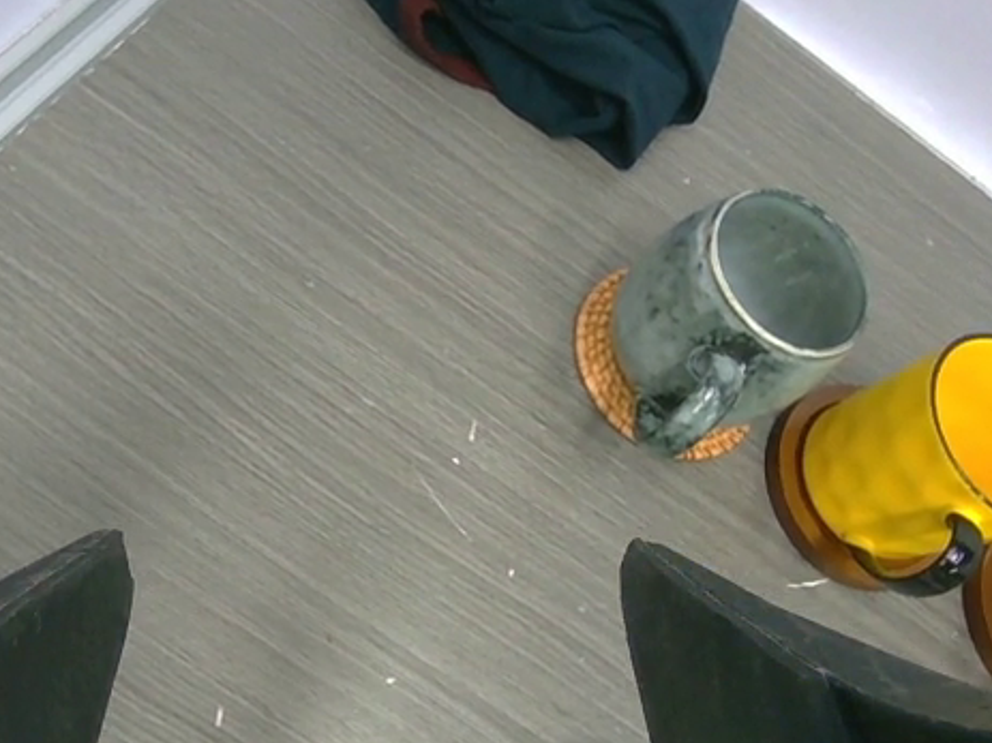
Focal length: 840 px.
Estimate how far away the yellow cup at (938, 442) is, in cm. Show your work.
Actual size ≈ 6.8 cm
Endpoints: (918, 363), (959, 521)
Size in pixels = sqrt((959 - 918)^2 + (521 - 363)^2) = 163 px
Depth = focal length * actual size / size in pixels = 840 * 6.8 / 163 = 35.0 cm
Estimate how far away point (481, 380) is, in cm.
39.6
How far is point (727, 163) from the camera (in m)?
0.48
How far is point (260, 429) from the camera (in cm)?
35.9
